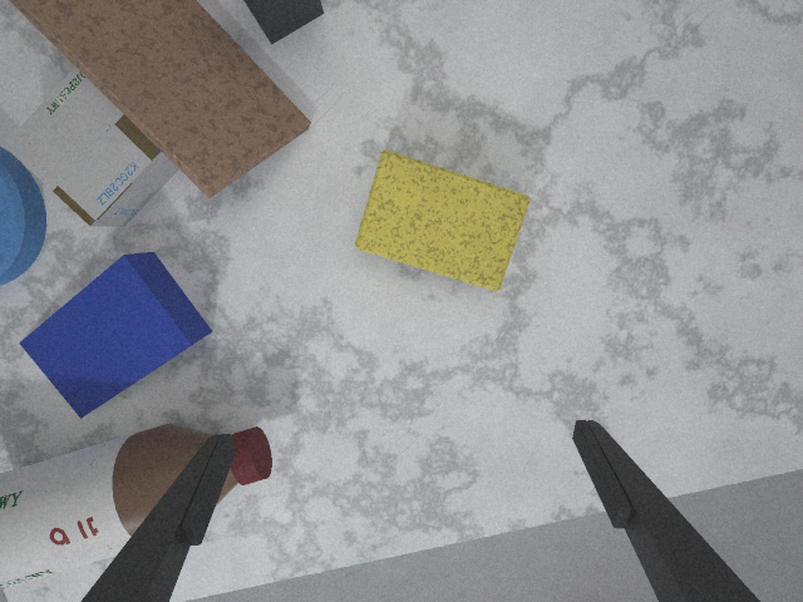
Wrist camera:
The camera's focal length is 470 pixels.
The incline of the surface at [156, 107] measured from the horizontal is 35 deg.
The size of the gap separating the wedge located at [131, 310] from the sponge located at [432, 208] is 0.106 meters.
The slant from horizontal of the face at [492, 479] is 0 deg.
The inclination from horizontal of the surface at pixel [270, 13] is 90 deg.
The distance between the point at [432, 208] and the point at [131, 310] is 0.177 meters.
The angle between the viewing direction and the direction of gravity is 9 deg.
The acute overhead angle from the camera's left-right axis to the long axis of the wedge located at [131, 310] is 33 deg.
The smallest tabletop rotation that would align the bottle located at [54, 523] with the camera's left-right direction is 17 deg.
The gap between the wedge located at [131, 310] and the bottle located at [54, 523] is 0.022 meters.
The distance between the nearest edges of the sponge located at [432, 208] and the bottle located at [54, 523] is 0.120 meters.
